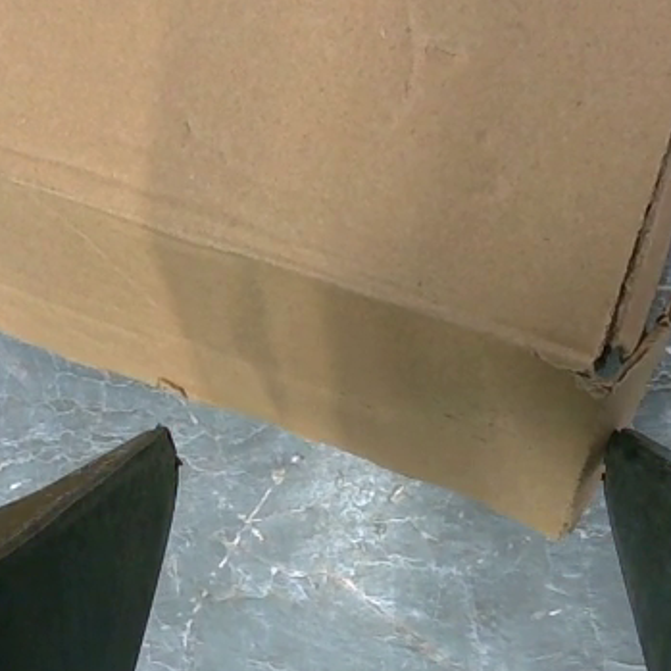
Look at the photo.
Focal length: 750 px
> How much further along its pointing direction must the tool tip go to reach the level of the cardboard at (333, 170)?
0.028 metres
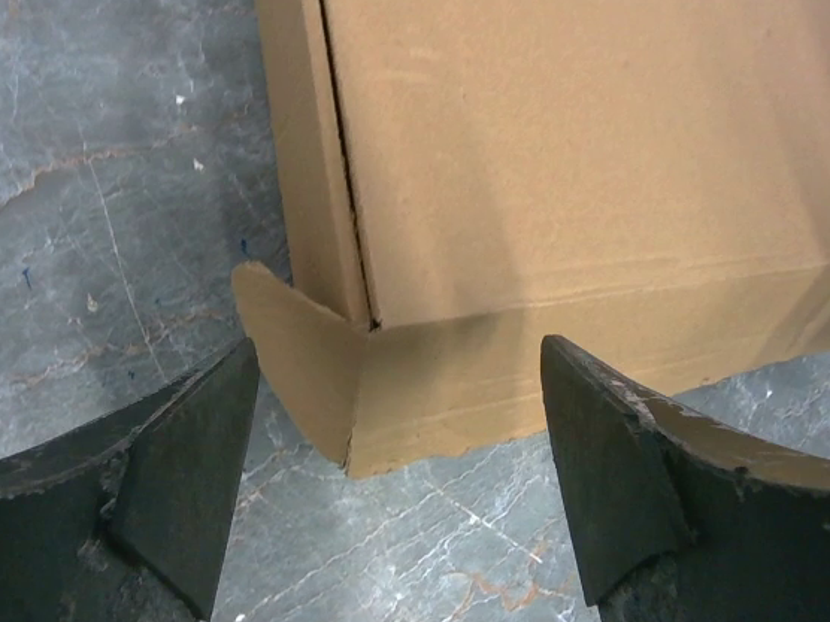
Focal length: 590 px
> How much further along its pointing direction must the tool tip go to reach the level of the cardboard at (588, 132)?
0.072 metres
